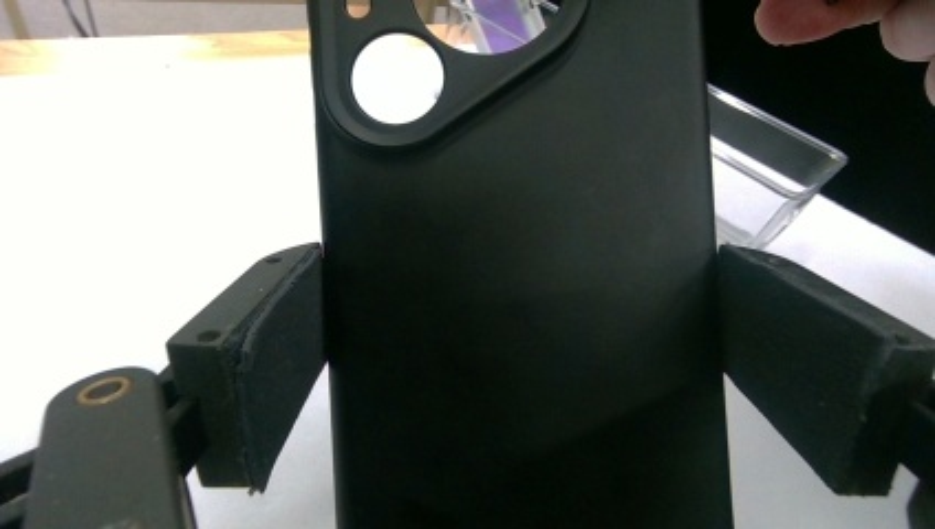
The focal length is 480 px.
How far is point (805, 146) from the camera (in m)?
0.28
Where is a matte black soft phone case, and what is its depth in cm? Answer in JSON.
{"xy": [523, 355], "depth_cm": 8.8}
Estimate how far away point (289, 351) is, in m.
0.08
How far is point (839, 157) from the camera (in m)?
0.28
